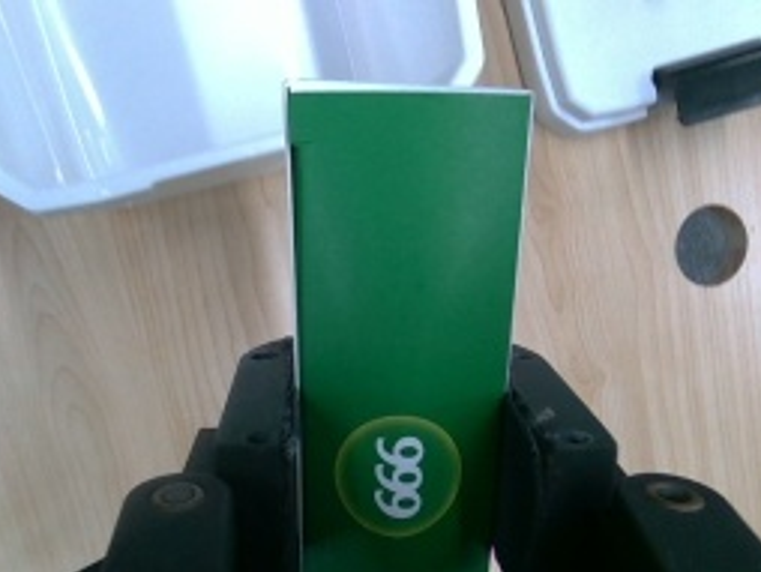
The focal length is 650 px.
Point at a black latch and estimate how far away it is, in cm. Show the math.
Position in the image: (726, 82)
Edges: (713, 51), (731, 111)
Size in the image = √((731 − 713)² + (111 − 51)²) = 63 px
Physical size ≈ 3.4 cm
Distance = focal length × physical size ÷ size in the image = 650 × 3.4 ÷ 63 = 35.1 cm
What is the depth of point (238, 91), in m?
0.338
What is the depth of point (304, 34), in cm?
33.9
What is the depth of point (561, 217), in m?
0.378
